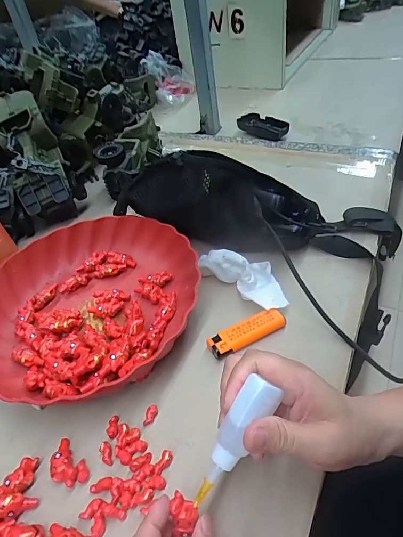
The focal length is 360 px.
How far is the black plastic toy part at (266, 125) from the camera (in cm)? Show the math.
Opposite edges: (236, 120), (287, 133)
Real size ≈ 10.8 cm
Apparent size = sqrt((287 - 236)^2 + (133 - 120)^2) = 53 px
Depth = focal length * real size / apparent size = 360 * 10.8 / 53 = 73.4 cm
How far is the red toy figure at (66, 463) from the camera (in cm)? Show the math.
Opposite edges: (68, 438), (68, 488)
Real size ≈ 4.0 cm
Apparent size = 488 - 438 = 50 px
Depth = focal length * real size / apparent size = 360 * 4.0 / 50 = 28.8 cm
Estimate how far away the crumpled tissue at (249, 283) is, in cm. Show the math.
Opposite edges: (199, 258), (288, 303)
Real size ≈ 11.2 cm
Apparent size = sqrt((288 - 199)^2 + (303 - 258)^2) = 100 px
Depth = focal length * real size / apparent size = 360 * 11.2 / 100 = 40.3 cm
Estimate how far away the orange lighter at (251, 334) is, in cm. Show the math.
Opposite edges: (210, 350), (282, 314)
Real size ≈ 8.0 cm
Apparent size = sqrt((282 - 210)^2 + (350 - 314)^2) = 80 px
Depth = focal length * real size / apparent size = 360 * 8.0 / 80 = 36.0 cm
